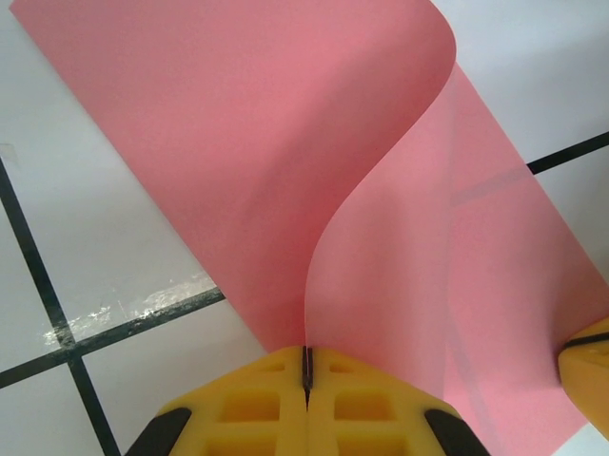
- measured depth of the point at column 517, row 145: 11 cm
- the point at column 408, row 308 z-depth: 10 cm
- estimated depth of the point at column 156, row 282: 10 cm
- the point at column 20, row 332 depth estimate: 10 cm
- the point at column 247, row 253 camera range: 10 cm
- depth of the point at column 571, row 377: 11 cm
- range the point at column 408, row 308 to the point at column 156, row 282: 7 cm
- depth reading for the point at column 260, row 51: 11 cm
